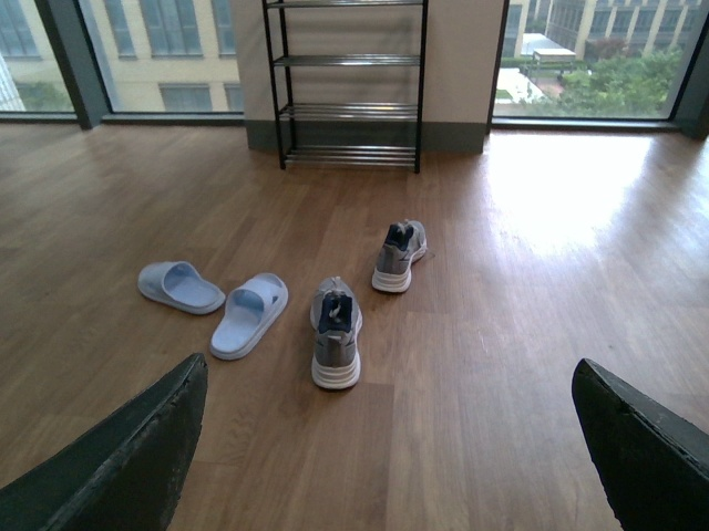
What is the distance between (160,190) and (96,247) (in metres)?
0.367

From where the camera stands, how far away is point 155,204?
1406 mm

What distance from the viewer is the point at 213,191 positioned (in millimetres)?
1472

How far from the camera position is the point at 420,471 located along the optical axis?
633 millimetres

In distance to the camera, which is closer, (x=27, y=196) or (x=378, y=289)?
(x=378, y=289)

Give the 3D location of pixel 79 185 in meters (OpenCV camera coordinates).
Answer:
(-0.971, -0.302, 1.543)

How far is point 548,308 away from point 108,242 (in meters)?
1.137

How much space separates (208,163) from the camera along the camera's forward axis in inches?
67.17

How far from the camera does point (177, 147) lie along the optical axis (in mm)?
1860

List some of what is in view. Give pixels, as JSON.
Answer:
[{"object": "shoe rack", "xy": [352, 111]}]

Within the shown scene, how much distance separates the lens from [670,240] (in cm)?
115.0

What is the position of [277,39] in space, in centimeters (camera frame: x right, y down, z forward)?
(-27.9, -83.9, 158.6)

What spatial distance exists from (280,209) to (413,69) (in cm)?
76.1

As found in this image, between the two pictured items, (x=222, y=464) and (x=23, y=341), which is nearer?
(x=222, y=464)

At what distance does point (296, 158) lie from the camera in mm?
1715

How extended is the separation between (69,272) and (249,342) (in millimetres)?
587

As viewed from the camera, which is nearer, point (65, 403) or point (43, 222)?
point (65, 403)

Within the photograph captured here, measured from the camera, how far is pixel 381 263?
98.4 centimetres
